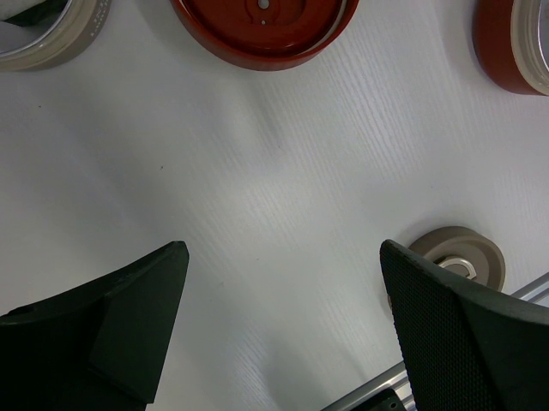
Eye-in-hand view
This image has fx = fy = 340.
Taking depth into account, pixel [471, 161] and pixel [489, 106] are 47 mm apart.
Taking depth into account, pixel [419, 204] and pixel [406, 300] are 199 mm apart.
Taking depth into account, pixel [322, 348] and pixel [203, 170] are 208 mm apart.
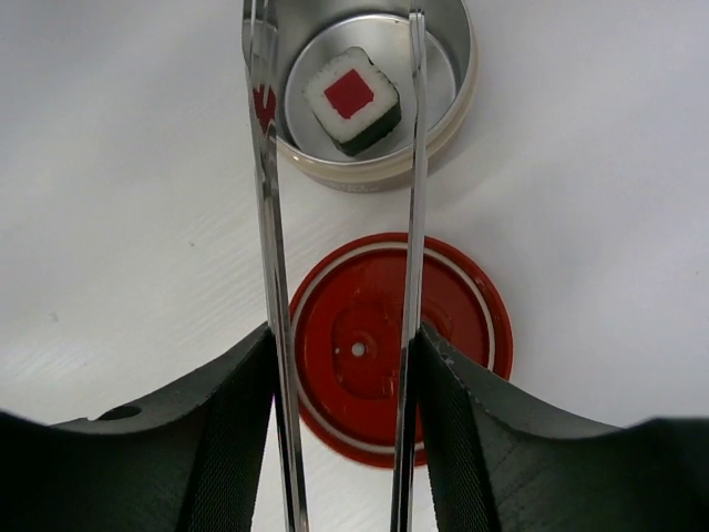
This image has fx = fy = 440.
Taking depth into account, pixel [487, 282] and pixel [232, 88] are 195 mm apart.
Taking depth into account, pixel [57, 231] and pixel [564, 153] are 320 mm apart.
Taking depth into account, pixel [706, 242] and pixel [421, 172] are 154 mm apart.
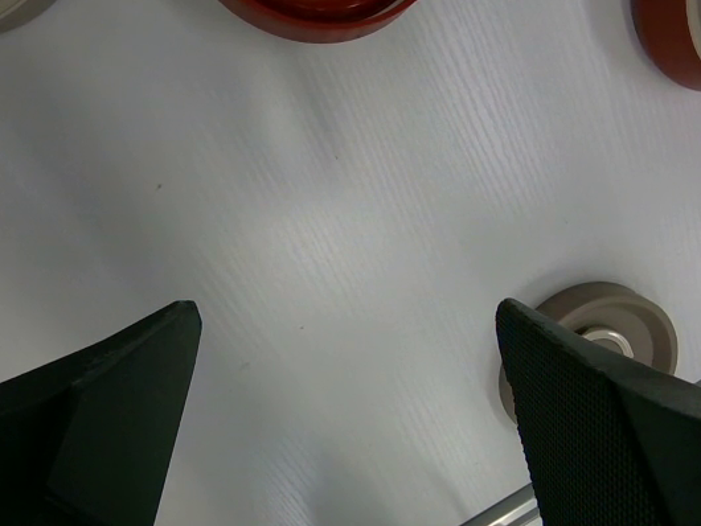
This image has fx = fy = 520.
Taking depth into account, pixel [41, 123] and pixel [693, 105] are 342 mm apart.
Taking depth into account, pixel [546, 53] and pixel [577, 418] are 223 mm apart.
Taking depth into account, pixel [673, 220] and pixel [610, 93] are 97 mm apart.
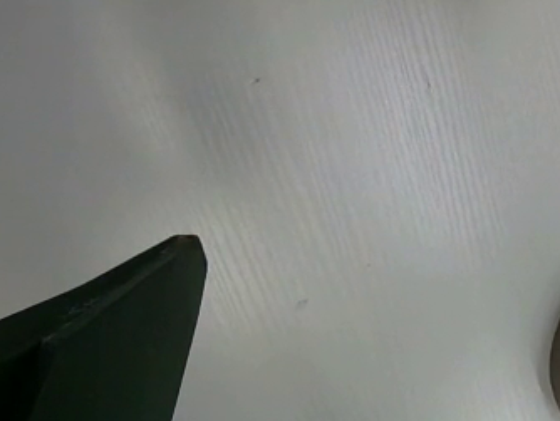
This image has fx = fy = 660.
Taking depth into account, pixel [505, 354] and pixel [349, 10] are 207 mm apart.
Taking depth into account, pixel [230, 37] and pixel [403, 150] are 99 mm apart.
Taking depth into account, pixel [287, 19] and pixel [423, 225] are 123 mm apart.
